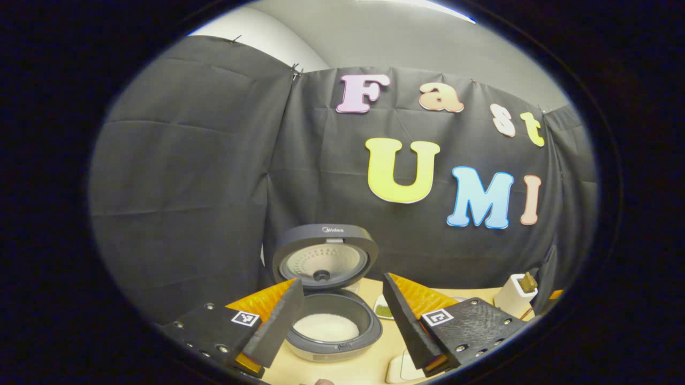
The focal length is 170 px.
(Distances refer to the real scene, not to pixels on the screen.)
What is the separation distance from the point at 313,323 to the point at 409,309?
461mm

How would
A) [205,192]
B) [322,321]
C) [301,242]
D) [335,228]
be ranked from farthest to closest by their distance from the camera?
[205,192]
[322,321]
[335,228]
[301,242]

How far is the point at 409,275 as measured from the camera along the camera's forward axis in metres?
0.759

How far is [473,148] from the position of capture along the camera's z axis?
0.639 metres

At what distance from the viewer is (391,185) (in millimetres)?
771

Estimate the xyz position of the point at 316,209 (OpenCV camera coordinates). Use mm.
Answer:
(-147, 74, 890)

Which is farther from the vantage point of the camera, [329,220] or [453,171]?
[329,220]

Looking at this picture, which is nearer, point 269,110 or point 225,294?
point 225,294

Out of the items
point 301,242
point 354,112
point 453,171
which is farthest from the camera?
point 354,112

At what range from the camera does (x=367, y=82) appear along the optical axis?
80.0 centimetres

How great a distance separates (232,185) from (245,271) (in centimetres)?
52.4

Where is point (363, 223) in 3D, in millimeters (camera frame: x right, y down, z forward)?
(97, 149, 822)

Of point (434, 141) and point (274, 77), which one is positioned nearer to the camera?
point (434, 141)

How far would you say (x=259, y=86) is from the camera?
74.8 cm

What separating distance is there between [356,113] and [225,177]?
768 mm

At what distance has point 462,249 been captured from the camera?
0.673m

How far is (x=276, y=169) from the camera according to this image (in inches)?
36.03

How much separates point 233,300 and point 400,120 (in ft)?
4.637

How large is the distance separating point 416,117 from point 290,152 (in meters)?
0.708

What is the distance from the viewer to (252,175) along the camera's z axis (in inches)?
32.01

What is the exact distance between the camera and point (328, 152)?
2.841 feet

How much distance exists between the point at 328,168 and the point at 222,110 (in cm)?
69.0

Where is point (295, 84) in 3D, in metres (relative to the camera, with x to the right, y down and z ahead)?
(-0.343, -0.901, 0.922)
